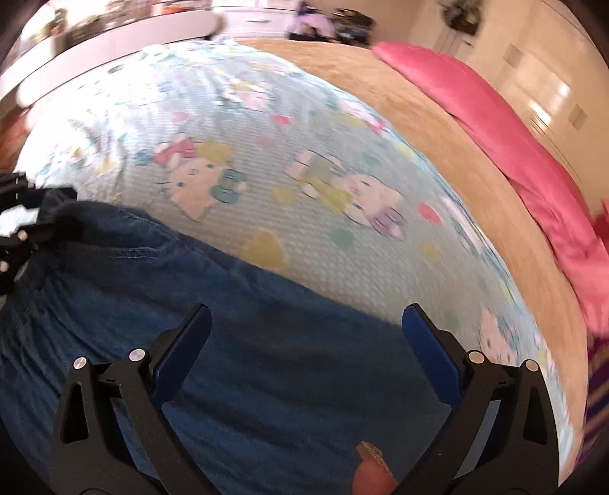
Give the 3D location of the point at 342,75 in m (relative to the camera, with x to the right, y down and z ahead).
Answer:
(0.092, -0.399, 0.452)

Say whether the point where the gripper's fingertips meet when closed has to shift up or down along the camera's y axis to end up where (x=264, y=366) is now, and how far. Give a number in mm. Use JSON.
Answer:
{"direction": "down", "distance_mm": 34}

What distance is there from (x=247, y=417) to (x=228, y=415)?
0.42 inches

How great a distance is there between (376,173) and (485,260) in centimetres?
17.4

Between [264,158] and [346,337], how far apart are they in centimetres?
18.2

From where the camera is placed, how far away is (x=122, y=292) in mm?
114

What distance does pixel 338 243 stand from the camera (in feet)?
0.624

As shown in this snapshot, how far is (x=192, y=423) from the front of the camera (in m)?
0.091

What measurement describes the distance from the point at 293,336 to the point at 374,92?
52.1 centimetres

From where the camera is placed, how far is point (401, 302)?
172mm

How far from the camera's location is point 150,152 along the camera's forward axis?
201 millimetres

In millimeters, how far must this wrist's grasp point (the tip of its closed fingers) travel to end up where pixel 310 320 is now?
16

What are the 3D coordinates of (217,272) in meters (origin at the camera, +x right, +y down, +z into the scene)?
(-0.053, 0.018, 0.138)

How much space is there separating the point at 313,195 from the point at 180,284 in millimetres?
138

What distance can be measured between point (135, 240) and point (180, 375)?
10.4cm

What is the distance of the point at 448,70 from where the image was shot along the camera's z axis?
0.573m

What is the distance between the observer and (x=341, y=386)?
12.5cm

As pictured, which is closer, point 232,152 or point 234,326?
point 234,326

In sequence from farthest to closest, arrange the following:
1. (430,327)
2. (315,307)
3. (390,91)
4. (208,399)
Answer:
(390,91) > (315,307) > (208,399) > (430,327)

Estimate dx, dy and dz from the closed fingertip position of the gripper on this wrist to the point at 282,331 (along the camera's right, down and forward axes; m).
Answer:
(-0.014, 0.016, 0.004)

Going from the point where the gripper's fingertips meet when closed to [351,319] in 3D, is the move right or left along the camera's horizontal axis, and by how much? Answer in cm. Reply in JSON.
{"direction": "right", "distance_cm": 3.1}

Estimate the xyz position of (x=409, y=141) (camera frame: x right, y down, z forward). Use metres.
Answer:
(0.171, -0.165, 0.327)

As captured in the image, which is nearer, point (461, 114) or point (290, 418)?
point (290, 418)

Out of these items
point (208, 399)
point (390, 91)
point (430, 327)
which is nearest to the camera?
point (430, 327)

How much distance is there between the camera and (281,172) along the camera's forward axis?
8.68 inches

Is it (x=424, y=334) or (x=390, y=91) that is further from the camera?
(x=390, y=91)

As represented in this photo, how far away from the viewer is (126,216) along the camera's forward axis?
0.436 ft
